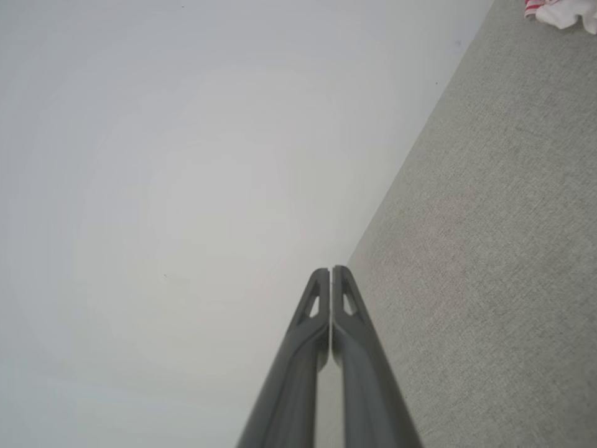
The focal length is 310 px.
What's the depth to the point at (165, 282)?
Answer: 74.7 cm, roughly.
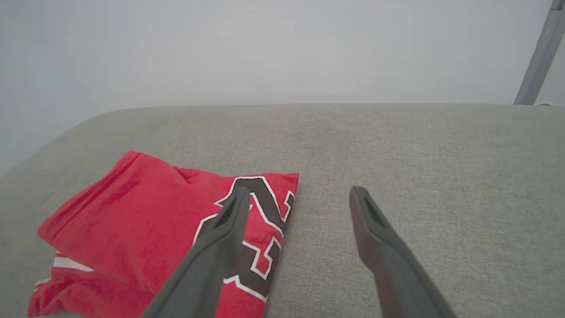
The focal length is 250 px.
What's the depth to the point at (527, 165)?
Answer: 23.9 cm, roughly.
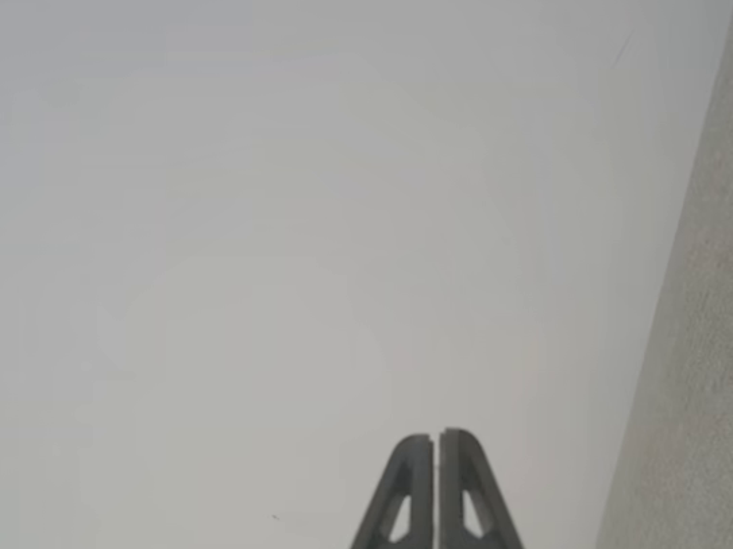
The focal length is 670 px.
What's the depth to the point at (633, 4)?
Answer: 52.1 cm, roughly.
